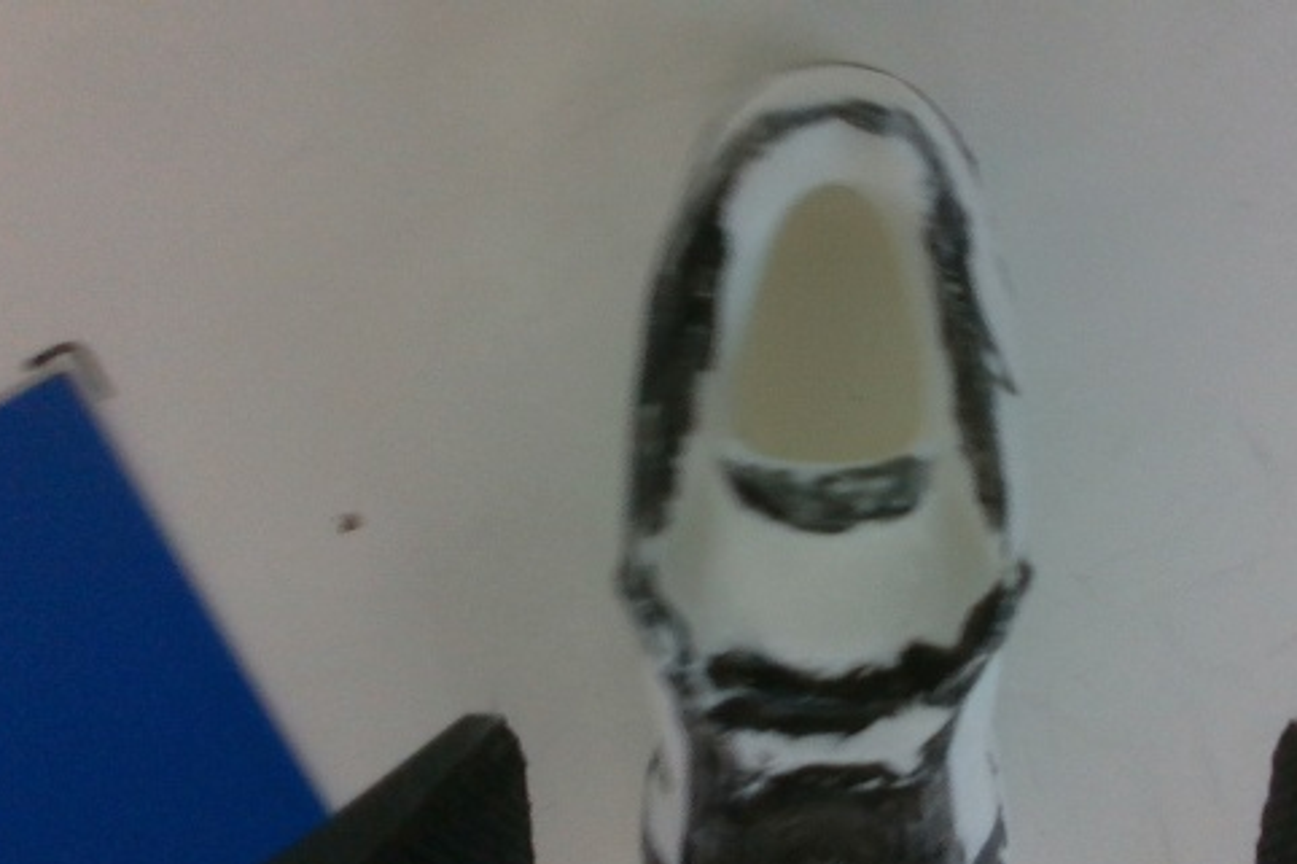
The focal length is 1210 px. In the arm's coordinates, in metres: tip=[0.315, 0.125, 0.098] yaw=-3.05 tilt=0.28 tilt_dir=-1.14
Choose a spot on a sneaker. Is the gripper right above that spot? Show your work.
Sneaker: at (827, 539)
Going straight down, the gripper lands at: (904, 722)
Gap right in the image ≈ -0.009 m
Gap up in the image ≈ 0.023 m
Image right, in the arm's axes = (cos(yaw), sin(yaw)) = (cos(-3.05), sin(-3.05)) = (-0.996, -0.091)
Image up, in the arm's axes = (-sin(yaw), cos(yaw)) = (0.091, -0.996)
Move = gap right × image right + gap up × image up = -0.009 × (-0.996, -0.091) + 0.023 × (0.091, -0.996) = (0.011, -0.022) m
Goal = tip + move = (0.315, 0.125) + (0.011, -0.022) = (0.326, 0.103) m
Distance to move = √(0.011² + (-0.022)²) = 0.025 m
Lined up (within 0.02 m)? 0.025 ≥ 0.02, so no
